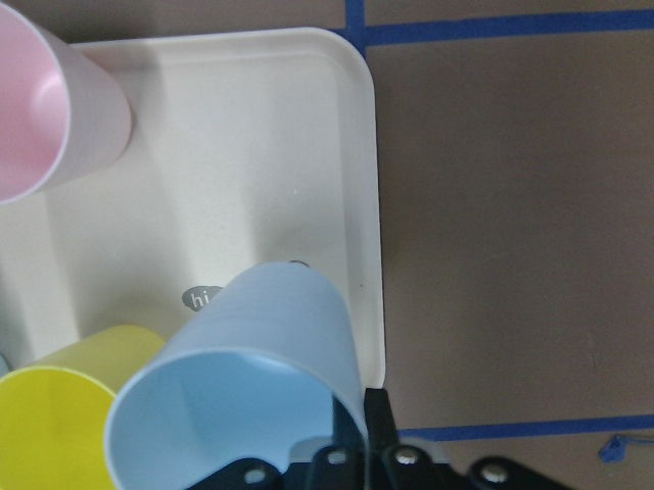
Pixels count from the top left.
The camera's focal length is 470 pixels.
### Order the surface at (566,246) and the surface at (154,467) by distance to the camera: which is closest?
surface at (154,467)

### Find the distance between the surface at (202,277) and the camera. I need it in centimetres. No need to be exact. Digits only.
30

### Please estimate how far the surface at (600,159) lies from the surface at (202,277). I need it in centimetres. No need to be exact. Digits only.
25

